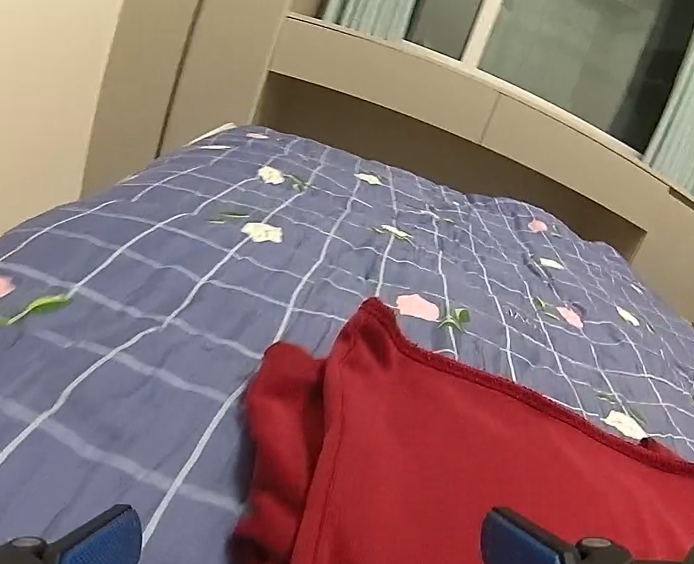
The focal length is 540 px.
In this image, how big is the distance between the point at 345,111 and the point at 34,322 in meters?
1.567

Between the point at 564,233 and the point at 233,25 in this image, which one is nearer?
the point at 564,233

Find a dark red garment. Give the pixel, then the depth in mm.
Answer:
(486, 458), 261 mm

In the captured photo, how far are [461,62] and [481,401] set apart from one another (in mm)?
2115

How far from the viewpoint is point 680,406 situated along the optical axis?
1.646 ft

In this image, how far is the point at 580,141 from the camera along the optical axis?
1568 millimetres

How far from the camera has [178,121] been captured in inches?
63.76

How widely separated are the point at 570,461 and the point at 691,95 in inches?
88.86

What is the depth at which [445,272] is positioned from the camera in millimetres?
619

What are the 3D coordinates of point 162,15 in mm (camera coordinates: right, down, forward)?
(-563, -885, 1499)

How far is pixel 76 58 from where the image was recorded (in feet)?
4.460

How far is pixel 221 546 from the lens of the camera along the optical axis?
7.14 inches

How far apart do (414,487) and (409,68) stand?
1.532 metres

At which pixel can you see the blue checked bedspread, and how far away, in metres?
[55,329], 0.261 metres

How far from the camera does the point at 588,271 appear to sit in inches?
36.74

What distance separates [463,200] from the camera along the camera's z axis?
1154mm

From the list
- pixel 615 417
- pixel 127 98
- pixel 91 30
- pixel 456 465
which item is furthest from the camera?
pixel 127 98

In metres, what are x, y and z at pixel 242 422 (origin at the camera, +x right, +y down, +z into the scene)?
(-0.051, 0.068, 0.252)

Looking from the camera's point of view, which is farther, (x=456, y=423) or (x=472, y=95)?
(x=472, y=95)
